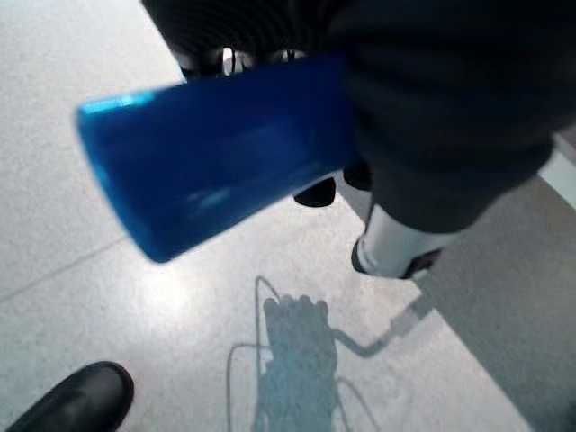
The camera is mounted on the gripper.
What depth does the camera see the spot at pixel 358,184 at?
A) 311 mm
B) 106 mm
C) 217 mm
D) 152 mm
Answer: B)
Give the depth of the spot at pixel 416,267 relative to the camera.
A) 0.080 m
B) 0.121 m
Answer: A)
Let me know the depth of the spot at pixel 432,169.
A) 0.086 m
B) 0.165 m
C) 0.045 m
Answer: C)
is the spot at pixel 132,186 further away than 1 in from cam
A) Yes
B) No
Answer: A)
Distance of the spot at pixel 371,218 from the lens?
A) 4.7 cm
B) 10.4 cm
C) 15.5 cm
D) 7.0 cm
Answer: D)
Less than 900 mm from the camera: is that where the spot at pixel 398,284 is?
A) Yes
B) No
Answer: A)
